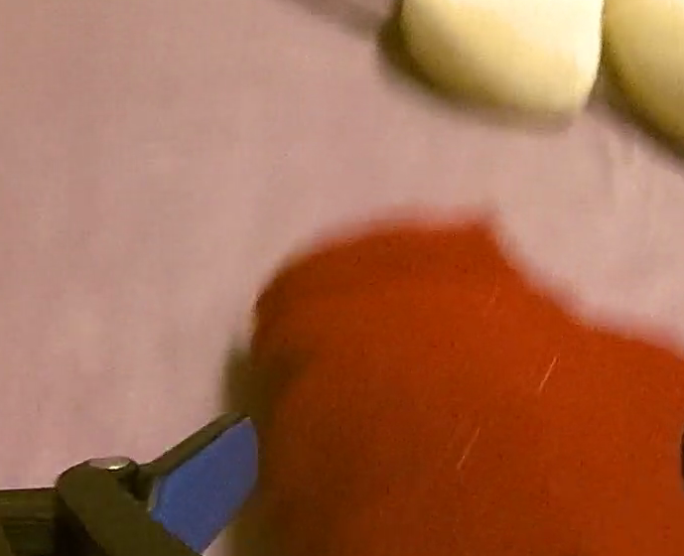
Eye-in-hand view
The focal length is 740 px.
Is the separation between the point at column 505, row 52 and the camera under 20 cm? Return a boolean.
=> false
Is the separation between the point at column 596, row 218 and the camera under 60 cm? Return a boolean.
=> true
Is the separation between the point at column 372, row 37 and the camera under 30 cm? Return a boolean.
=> false
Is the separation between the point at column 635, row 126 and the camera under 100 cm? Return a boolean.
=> true
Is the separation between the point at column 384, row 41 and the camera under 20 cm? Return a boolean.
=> false
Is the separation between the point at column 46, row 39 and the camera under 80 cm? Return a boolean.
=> true
